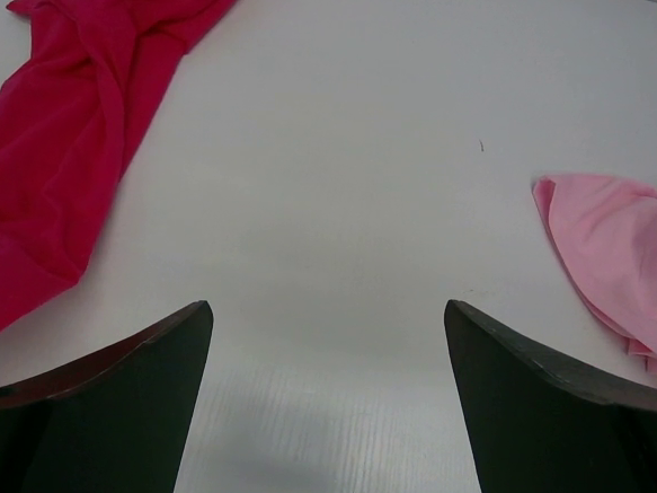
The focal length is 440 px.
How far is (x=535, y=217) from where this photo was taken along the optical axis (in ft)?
1.27

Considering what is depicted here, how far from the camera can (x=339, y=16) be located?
17.88 inches

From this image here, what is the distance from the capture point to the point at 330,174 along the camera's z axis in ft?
1.23

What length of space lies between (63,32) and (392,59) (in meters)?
0.29

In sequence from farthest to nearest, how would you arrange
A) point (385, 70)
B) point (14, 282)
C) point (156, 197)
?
point (385, 70) → point (156, 197) → point (14, 282)

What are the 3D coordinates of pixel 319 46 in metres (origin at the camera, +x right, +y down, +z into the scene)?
(-0.009, -0.194, 0.433)

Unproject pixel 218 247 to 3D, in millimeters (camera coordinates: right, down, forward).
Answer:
(-84, 1, 334)

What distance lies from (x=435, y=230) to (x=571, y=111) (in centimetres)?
21.5

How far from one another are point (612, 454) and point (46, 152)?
1.158 feet

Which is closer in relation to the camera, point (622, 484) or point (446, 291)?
point (622, 484)

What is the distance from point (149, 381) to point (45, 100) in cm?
33.0

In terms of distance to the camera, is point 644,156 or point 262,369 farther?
point 644,156

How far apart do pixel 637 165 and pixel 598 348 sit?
0.20m

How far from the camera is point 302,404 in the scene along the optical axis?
297mm

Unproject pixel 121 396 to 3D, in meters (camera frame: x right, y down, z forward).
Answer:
(-0.042, 0.030, 0.087)

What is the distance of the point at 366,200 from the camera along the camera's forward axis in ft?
1.21

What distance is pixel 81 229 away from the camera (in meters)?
0.30

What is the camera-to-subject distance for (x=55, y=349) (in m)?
0.29

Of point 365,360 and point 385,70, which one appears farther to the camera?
point 385,70

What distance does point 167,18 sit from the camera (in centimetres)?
38.7

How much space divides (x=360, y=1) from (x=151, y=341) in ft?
1.52

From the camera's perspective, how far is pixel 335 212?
0.36m

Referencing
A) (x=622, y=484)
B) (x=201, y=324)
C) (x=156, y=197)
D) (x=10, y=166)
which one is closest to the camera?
(x=622, y=484)
